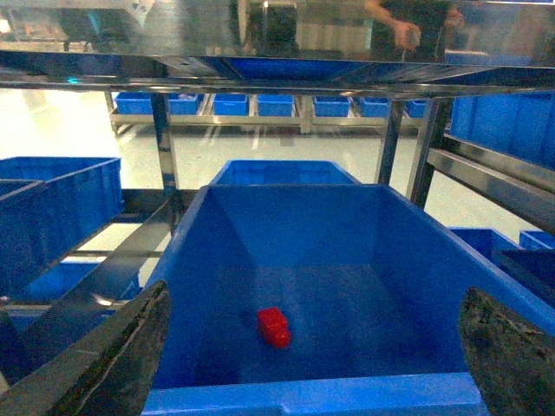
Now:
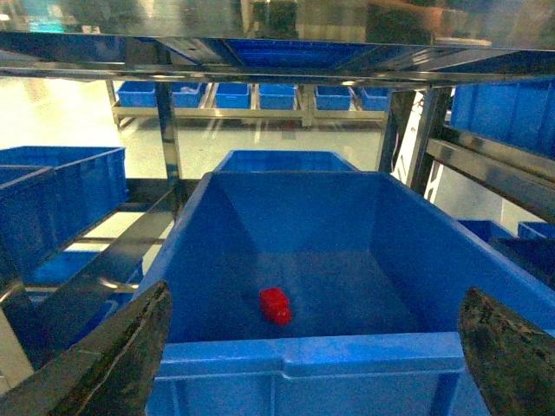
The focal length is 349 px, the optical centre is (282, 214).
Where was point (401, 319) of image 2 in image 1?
[405, 339]
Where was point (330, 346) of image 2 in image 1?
[333, 391]
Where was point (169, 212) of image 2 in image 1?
[166, 223]
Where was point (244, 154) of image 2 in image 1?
[241, 164]
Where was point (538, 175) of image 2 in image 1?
[543, 188]
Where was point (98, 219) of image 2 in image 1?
[93, 232]
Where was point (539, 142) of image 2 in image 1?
[541, 153]
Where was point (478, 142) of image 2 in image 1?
[479, 152]
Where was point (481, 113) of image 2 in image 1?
[482, 124]
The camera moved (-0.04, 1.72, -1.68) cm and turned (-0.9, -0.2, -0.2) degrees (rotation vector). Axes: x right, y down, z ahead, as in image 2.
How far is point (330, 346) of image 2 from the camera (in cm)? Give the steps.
Same point in image 1: (333, 391)
Lens distortion: small
Without the rotation = (333, 391) rotated by (0.9, 0.2, 0.2) degrees = (333, 384)
Parallax in y = 384 - 346 = 38 px
Pixels from centre = 384 - 214 = 170 px
Depth = (focal length × move down - pixels from centre × move ahead) / parallax = (349 × 1.72 - 170 × (-1.68)) / 38 = (600.28 - (-285.6)) / 38 = 885.88 / 38 = 23.3 cm
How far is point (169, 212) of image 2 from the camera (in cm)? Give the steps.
Same point in image 1: (166, 223)
Lens distortion: small
Without the rotation = (166, 223) rotated by (0.9, 0.2, 0.2) degrees = (167, 217)
Parallax in y = 217 - 212 = 5 px, too small to triangulate
Estimated depth ≈ 100.6 cm
